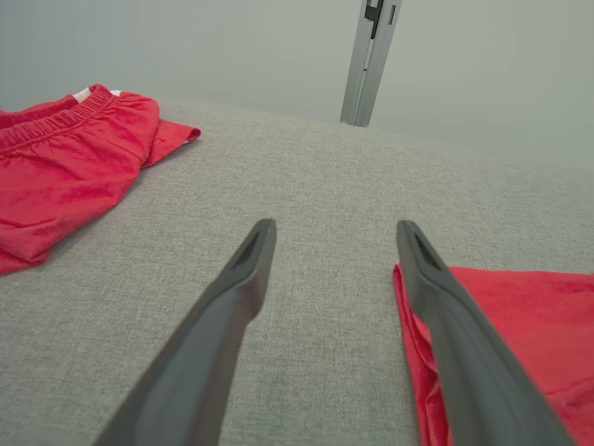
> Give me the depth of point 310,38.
62.5 cm
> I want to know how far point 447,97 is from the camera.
67.6 cm
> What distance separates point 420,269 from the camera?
7.9 cm
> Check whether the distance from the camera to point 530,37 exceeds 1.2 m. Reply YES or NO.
NO
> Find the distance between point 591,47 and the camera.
57.2 cm
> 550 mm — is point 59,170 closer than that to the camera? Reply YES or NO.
YES
